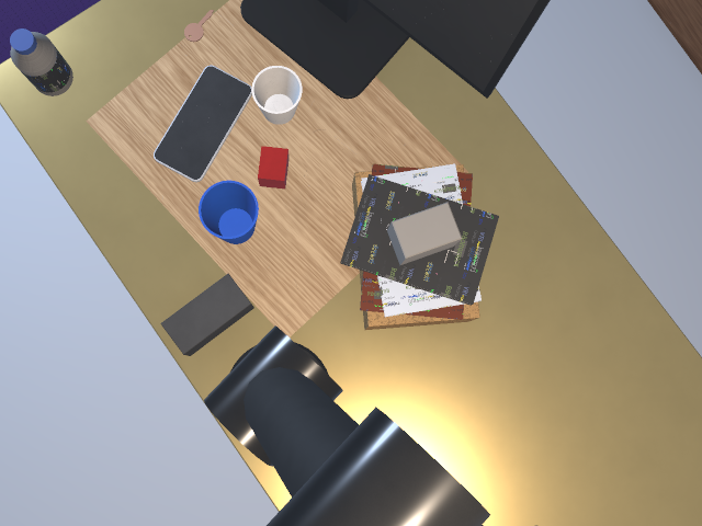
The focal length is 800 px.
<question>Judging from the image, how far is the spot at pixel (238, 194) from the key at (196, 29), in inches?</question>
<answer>10.8</answer>
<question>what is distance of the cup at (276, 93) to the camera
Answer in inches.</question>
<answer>45.1</answer>
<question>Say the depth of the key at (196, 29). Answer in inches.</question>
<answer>45.5</answer>
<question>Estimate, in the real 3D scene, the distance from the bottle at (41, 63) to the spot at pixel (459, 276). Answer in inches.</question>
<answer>24.0</answer>
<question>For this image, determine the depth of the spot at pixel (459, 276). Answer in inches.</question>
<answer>39.9</answer>
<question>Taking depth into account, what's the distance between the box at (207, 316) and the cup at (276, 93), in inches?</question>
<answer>13.3</answer>
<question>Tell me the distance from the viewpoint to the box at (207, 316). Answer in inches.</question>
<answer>40.9</answer>
